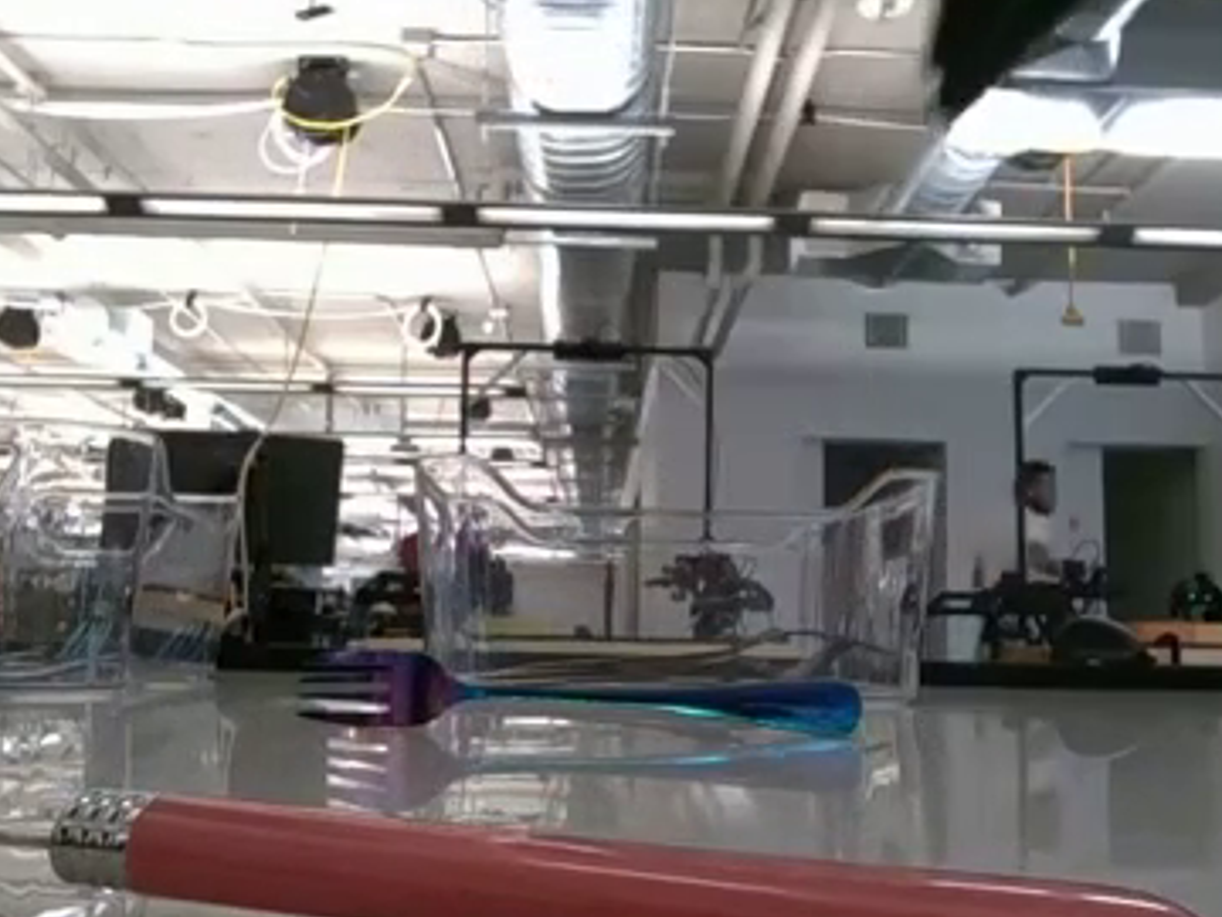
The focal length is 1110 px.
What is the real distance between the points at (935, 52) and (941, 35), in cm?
0.6
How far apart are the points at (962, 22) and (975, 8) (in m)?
0.006
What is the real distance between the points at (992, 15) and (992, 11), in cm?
0.1
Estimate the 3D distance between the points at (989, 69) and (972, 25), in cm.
5.8
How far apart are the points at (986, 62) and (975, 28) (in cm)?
5.8
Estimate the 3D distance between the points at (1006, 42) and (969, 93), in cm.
2.4
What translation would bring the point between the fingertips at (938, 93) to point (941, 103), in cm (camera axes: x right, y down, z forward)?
0.8, -0.4, 2.2
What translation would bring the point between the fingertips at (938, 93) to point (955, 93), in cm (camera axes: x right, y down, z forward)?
1.3, -0.8, 2.0
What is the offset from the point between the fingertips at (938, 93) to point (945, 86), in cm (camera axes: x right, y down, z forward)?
0.9, -1.1, 2.1
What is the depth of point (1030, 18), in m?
0.438
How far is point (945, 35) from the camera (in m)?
0.393
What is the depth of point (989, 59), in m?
0.441
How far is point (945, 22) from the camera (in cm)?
39.2
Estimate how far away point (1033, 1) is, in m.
0.438
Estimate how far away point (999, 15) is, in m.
0.386
